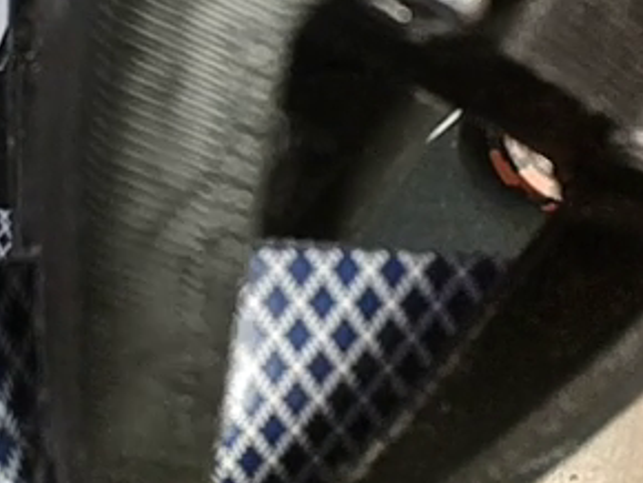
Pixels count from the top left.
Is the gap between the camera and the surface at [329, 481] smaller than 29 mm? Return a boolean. False
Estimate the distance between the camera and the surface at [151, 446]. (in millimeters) 43 mm.
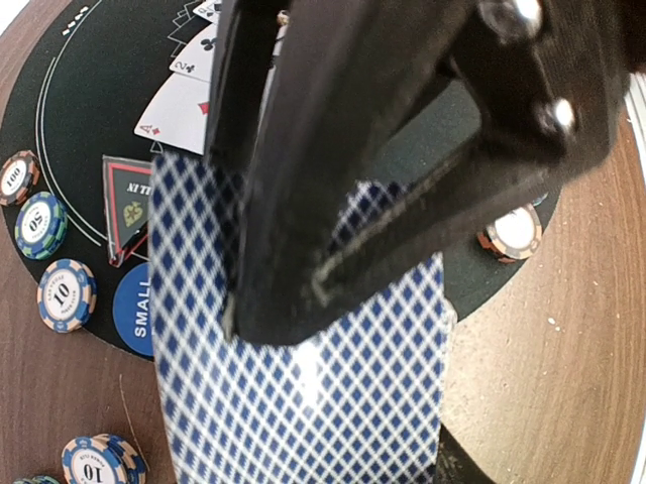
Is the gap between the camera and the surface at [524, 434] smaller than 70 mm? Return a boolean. False
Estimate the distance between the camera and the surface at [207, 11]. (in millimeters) 208 mm.
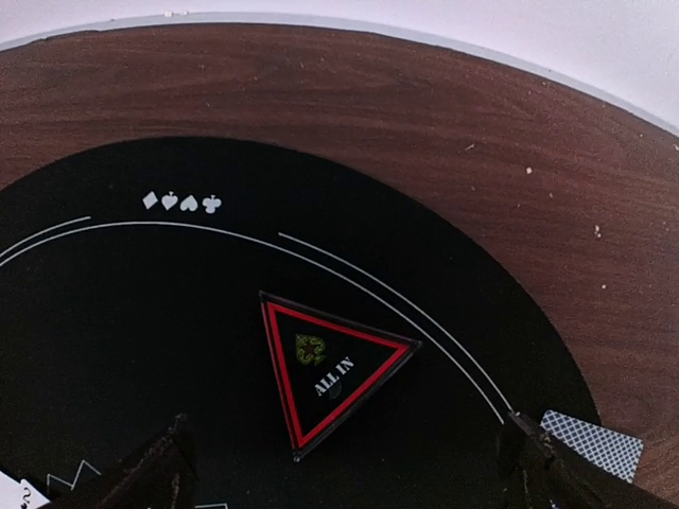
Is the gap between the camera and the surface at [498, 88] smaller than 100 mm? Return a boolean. False
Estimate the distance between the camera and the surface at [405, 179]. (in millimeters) 179 mm.
